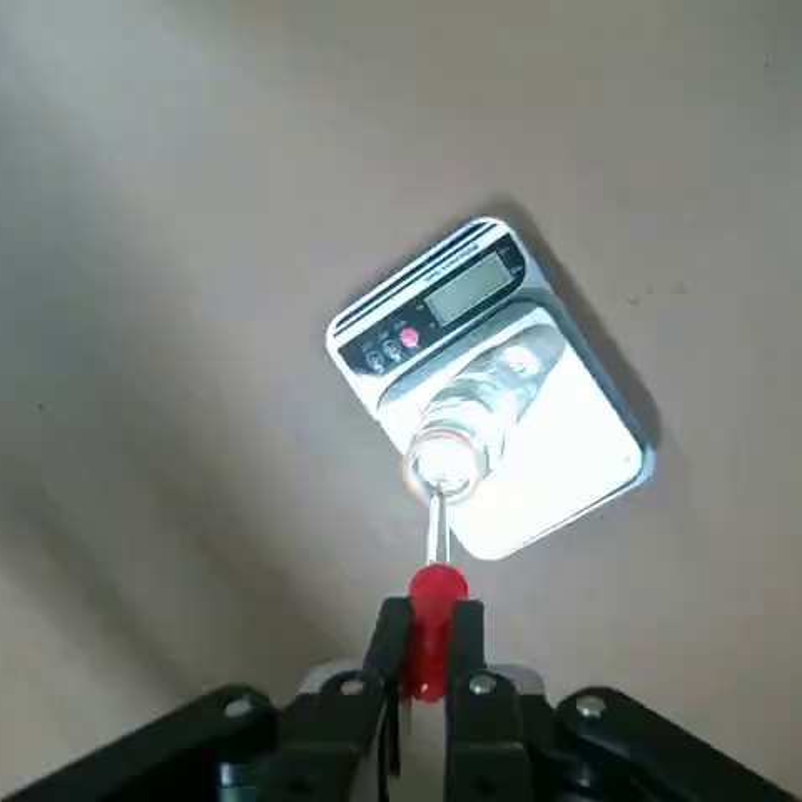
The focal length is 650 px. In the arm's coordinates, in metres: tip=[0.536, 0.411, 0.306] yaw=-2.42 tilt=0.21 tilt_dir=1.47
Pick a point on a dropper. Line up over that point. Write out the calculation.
Dropper: at (433, 605)
Where the gripper would land: (523, 384)
Error right in the picture ≈ 0.000 m
Error up in the picture ≈ 0.008 m, ignoring height (the point only appears below the landing spot because of the viewpoint)
Picture right, in the arm's axes = (cos(yaw), sin(yaw)) = (cos(-2.42), sin(-2.42)) = (-0.751, -0.661)
Picture up, in the arm's axes = (-sin(yaw), cos(yaw)) = (0.661, -0.751)
Move = error right · picture right + error up · picture up = 0.000 · (-0.751, -0.661) + 0.008 · (0.661, -0.751) = (0.005, -0.006) m
Goal = tip + move = (0.536, 0.411) + (0.005, -0.006) = (0.541, 0.405) m
Length of the move = √(0.005² + (-0.006)²) = 0.008 m
Already lined up (within 0.02 m)? 0.008 < 0.02, so yes
